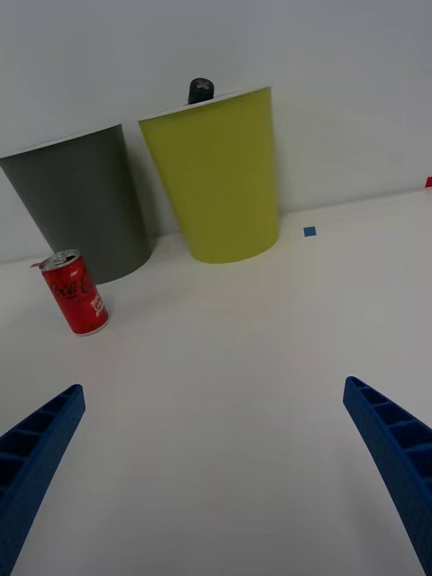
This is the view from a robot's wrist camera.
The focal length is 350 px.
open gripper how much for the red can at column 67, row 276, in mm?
Roughly 49 millimetres.
